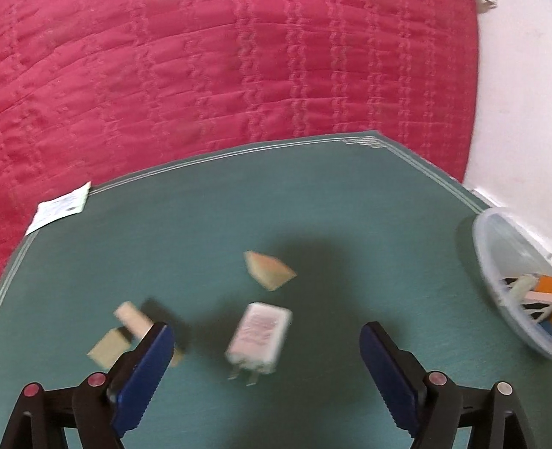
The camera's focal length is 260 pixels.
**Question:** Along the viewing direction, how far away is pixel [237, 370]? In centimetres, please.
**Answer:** 15.9 cm.

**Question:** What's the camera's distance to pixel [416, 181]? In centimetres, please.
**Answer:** 36.4 cm.

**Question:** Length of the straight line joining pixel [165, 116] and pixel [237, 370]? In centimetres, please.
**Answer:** 47.8 cm.

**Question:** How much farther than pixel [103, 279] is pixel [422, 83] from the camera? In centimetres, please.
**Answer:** 33.0 cm.

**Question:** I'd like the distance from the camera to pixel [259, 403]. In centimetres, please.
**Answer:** 13.9 cm.

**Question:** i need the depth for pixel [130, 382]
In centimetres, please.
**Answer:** 6.3 cm.

